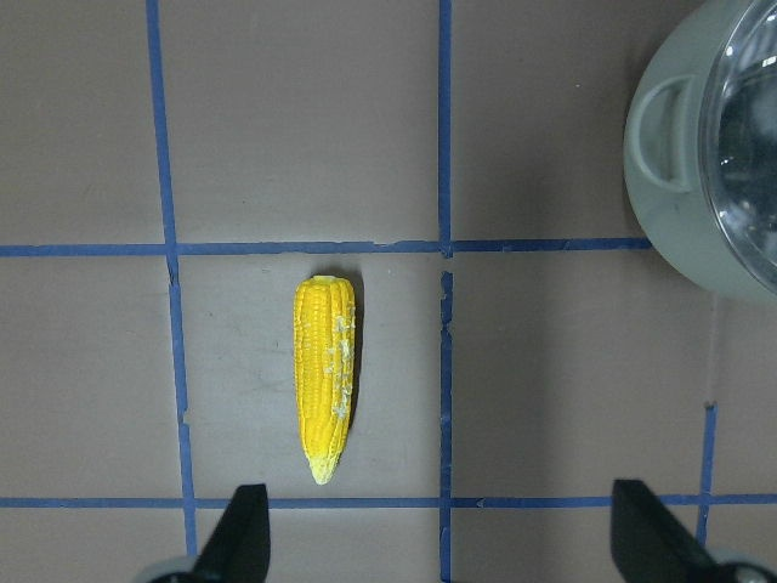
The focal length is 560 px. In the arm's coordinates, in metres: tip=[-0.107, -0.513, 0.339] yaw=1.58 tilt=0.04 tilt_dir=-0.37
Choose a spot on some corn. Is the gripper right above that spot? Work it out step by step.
Corn: at (324, 378)
Where the gripper would land: (412, 302)
Offset right in the image ~ -0.073 m
Offset up in the image ~ -0.055 m
Image right, in the arm's axes = (cos(yaw), sin(yaw)) = (cos(1.58), sin(1.58)) = (-0.009, 1.000)
Image up, in the arm's axes = (-sin(yaw), cos(yaw)) = (-1.000, -0.009)
Move = offset right * image right + offset up * image up = -0.073 * (-0.009, 1.000) + (-0.055) * (-1.000, -0.009) = (0.056, -0.073) m
Goal = tip + move = (-0.107, -0.513) + (0.056, -0.073) = (-0.051, -0.586) m
Distance to move = sqrt(0.056**2 + (-0.073)**2) = 0.092 m
Lined up (within 0.02 m)? 0.092 >= 0.02, so no
